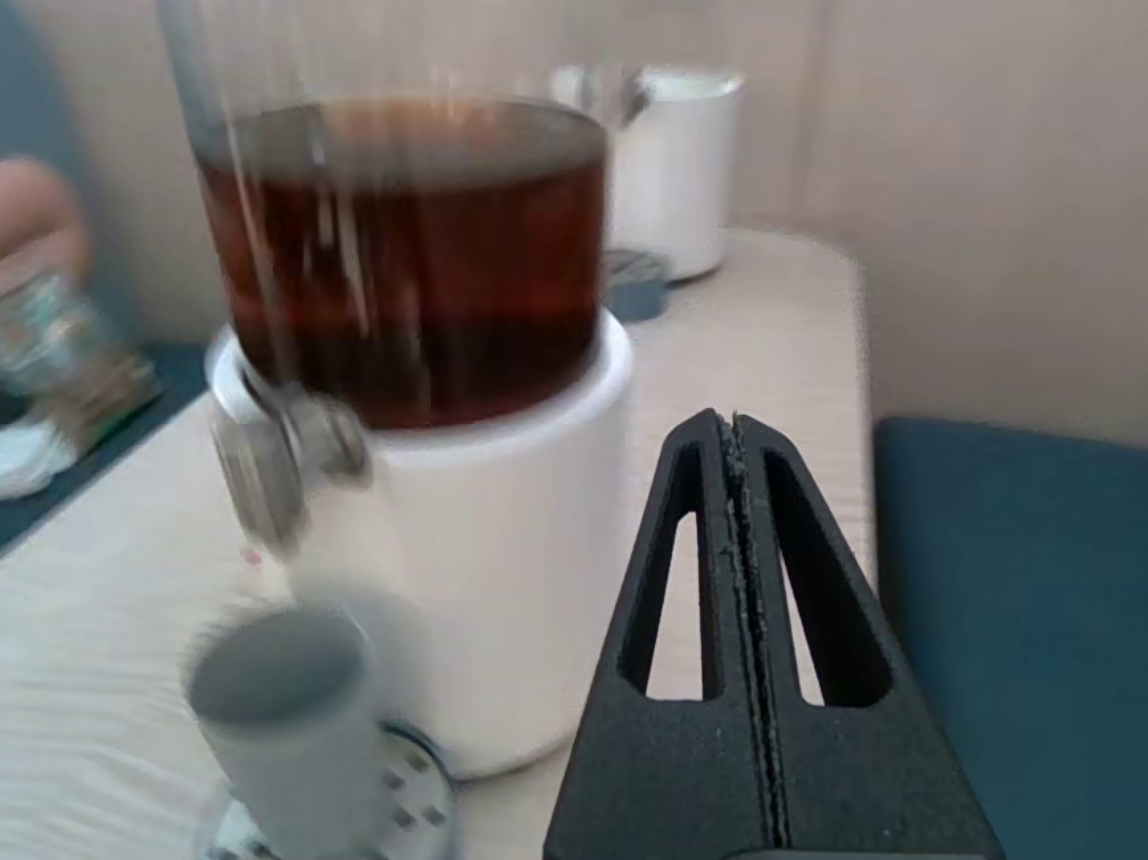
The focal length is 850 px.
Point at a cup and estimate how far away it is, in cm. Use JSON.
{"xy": [280, 687], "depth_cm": 39.5}
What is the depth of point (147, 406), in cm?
140.3
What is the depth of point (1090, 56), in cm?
112.8
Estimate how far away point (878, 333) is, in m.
1.411
